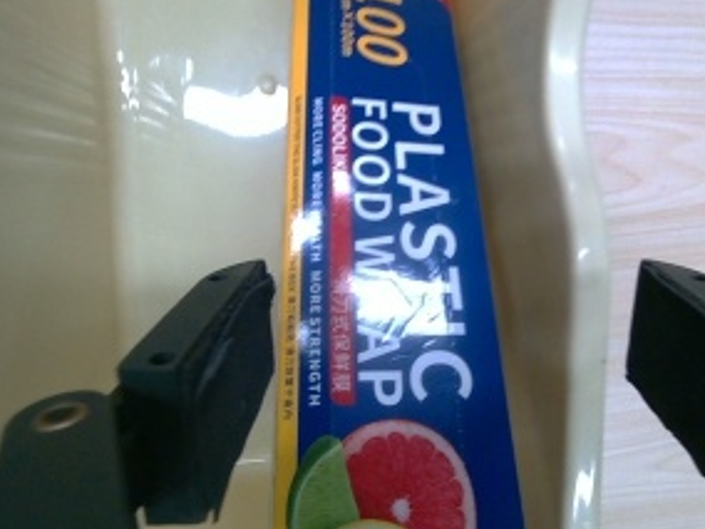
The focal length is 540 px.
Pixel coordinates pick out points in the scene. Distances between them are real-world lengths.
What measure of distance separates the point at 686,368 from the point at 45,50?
220mm

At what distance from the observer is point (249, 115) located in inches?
9.97

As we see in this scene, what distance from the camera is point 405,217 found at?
13.8 cm

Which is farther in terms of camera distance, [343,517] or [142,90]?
[142,90]

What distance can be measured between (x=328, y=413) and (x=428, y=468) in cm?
2.5

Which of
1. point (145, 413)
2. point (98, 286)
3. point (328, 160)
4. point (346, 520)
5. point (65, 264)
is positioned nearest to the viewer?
point (145, 413)

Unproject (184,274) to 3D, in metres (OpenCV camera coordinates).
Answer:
(-0.077, 0.005, 0.258)

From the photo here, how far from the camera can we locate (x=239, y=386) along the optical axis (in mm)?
87

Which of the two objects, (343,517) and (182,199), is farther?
(182,199)

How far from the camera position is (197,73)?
24.9 cm

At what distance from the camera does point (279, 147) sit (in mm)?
257

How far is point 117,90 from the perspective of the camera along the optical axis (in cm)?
24.4

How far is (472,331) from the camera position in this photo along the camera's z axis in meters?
0.129

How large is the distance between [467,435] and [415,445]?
0.041 feet

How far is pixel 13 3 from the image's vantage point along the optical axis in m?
0.178

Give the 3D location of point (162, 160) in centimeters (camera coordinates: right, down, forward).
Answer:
(-8.5, -4.7, 25.1)

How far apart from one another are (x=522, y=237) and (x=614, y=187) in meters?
0.171

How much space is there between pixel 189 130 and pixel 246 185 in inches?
1.36

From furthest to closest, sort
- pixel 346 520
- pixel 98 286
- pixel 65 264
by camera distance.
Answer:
pixel 98 286 → pixel 65 264 → pixel 346 520

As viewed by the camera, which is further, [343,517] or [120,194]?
[120,194]

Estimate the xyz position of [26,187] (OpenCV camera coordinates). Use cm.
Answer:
(-10.5, -2.5, 18.3)

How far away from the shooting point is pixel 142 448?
0.235 feet

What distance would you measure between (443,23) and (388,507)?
0.460 ft
